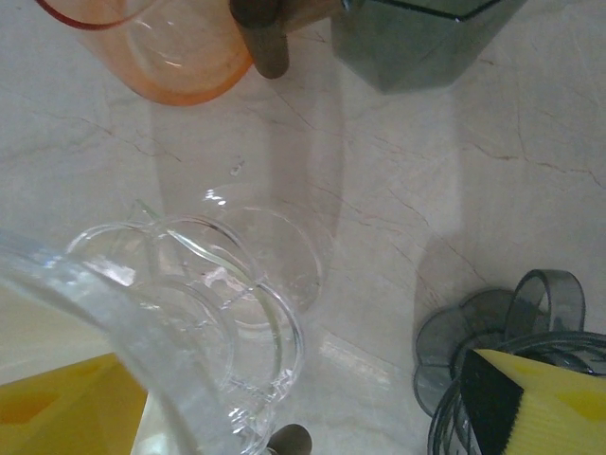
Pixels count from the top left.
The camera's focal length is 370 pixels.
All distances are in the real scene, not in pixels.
how far apart the spot at pixel x=602, y=215 and the spot at pixel x=91, y=74 Best guess: 32.3 centimetres.
Is the spot at pixel x=104, y=383 further away from the camera than the spot at pixel x=351, y=300? True or false? False.
Let me know the depth of the spot at pixel x=602, y=215. That's 21.0 centimetres.
From where this photo was taken, how far away is the spot at pixel x=91, y=74? Approximately 24.0 centimetres.
I'm checking: the spot at pixel x=99, y=66 further than 50 centimetres from the camera? True or false? False.
Less than 30 centimetres between the lens and the spot at pixel x=569, y=253? True or false? True.
how about the spot at pixel x=585, y=146, is it farther than 10 centimetres from the camera
True or false? True.
